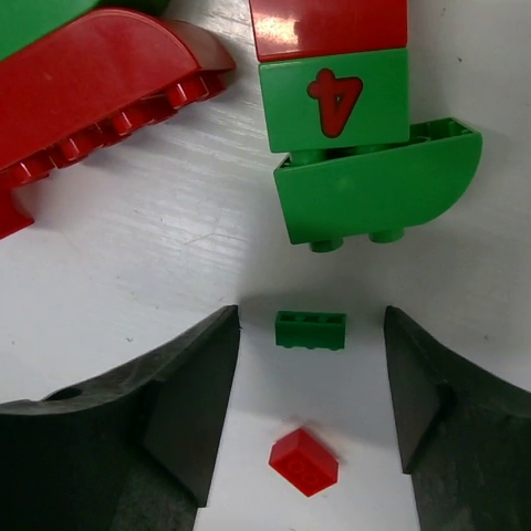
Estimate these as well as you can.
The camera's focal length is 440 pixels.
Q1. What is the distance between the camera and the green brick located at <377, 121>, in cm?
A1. Depth: 9.5 cm.

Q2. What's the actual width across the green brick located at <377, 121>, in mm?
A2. About 19 mm.

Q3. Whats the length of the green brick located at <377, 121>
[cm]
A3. Approximately 3.1 cm.

